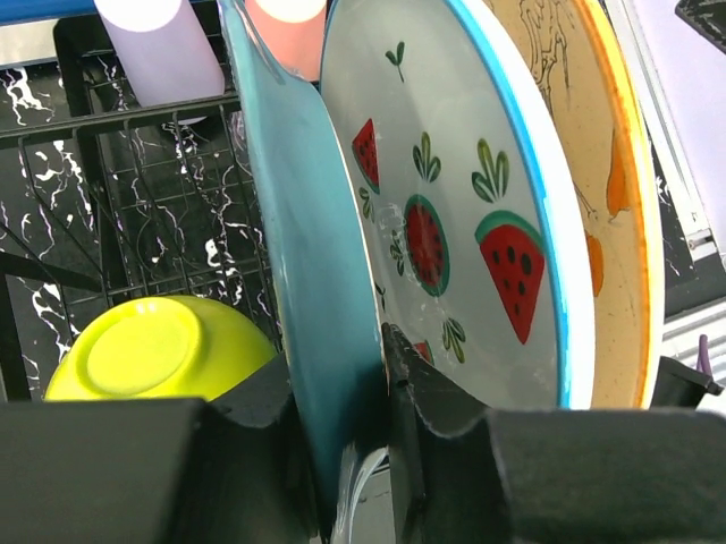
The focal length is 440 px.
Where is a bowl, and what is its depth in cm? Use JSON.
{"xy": [154, 346], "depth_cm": 17.9}
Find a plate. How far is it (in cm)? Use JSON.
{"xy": [467, 201], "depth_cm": 13.1}
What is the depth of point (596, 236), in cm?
10.8
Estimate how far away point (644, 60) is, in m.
0.60
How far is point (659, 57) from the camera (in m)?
0.61
